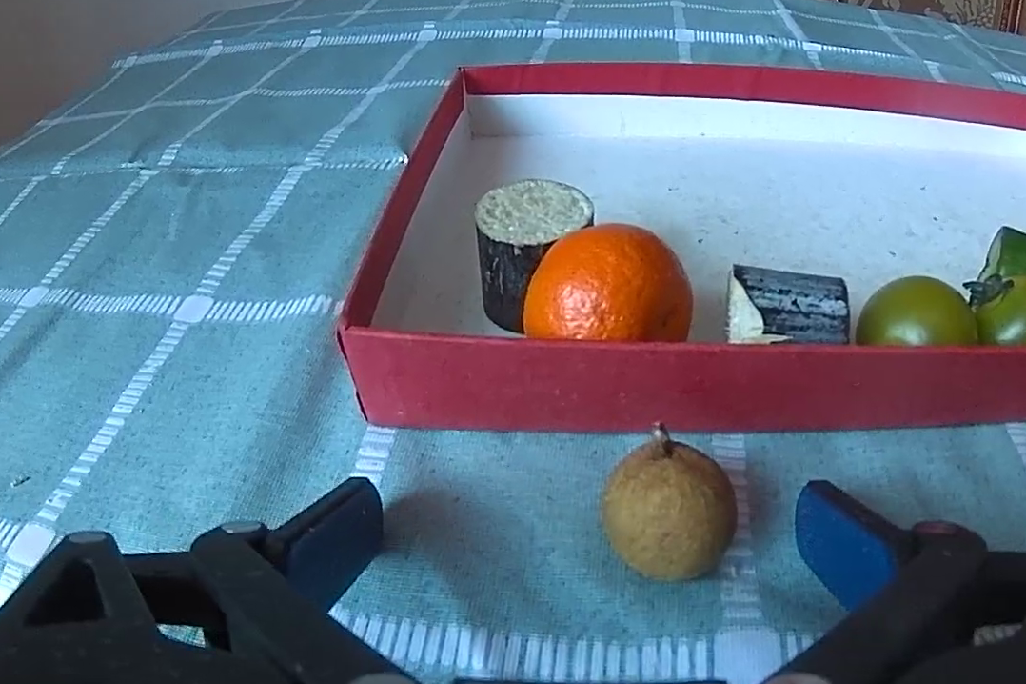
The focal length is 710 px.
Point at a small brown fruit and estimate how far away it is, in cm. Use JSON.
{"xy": [667, 502], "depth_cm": 13.1}
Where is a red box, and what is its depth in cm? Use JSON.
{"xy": [799, 171], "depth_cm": 28.4}
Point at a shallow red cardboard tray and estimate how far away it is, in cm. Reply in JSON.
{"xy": [413, 377], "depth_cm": 16.1}
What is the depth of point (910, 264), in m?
0.23
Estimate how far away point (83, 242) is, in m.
0.25
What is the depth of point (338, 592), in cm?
11.7
